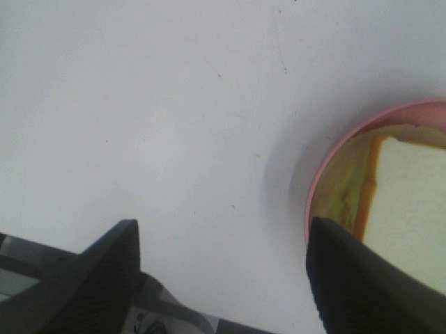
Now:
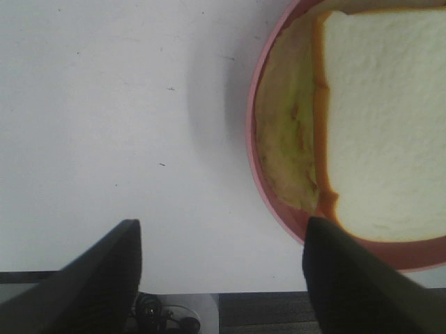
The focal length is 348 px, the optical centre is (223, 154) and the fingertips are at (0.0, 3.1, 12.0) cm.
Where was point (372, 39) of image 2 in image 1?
[412, 160]
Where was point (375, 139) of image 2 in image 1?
[401, 228]
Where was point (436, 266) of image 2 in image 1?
out of view
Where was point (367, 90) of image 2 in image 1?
[402, 193]
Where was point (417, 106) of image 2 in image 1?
[435, 213]
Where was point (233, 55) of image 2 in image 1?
[307, 144]
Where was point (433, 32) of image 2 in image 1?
out of view
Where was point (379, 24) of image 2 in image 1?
[419, 152]
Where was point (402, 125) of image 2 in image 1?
[423, 223]
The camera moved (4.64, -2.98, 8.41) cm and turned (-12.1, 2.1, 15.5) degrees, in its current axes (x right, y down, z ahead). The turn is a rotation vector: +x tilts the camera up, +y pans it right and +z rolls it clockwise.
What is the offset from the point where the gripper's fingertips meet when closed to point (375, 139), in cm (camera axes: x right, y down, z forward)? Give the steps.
In image 1: (401, 228)
Lens distortion: small
Without the rotation = (401, 228) rotated by (12.1, -2.1, -15.5) degrees = (387, 107)
Parallax in y = 107 - 139 = -32 px
Pixels from centre = 107 - 154 = -47 px
Depth = (focal length * move down - pixels from centre * move ahead) / parallax = (348 * (-2.98) - (-47) * 8.41) / (-32) = (-1037.04 - (-395.27)) / (-32) = -641.77 / (-32) = 20.1 cm
Right of the camera = (x - centre x) * depth / focal length = (375 - 223) * 20.1 / 348 = 8.8 cm
Down from the camera = (y - centre y) * depth / focal length = (139 - 154) * 20.1 / 348 = -0.9 cm
Offset = (right, down, depth) - fingertips = (8.8, -0.9, 20.1) - (0.0, 3.1, 12.0) = (8.8, -4.0, 8.1) cm
Would closing now pinch that exact spot? no
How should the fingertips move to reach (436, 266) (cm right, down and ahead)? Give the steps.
In image 1: out of view, so can't triangulate
Depth ~ 24.0 cm
Right of the camera ~ 14.5 cm
Down from the camera ~ 7.6 cm
Offset = (right, down, depth) - fingertips = (14.5, 7.6, 24.0) - (0.0, 3.1, 12.0) = (14.5, 4.5, 12.0) cm
Would closing now pinch that exact spot? no
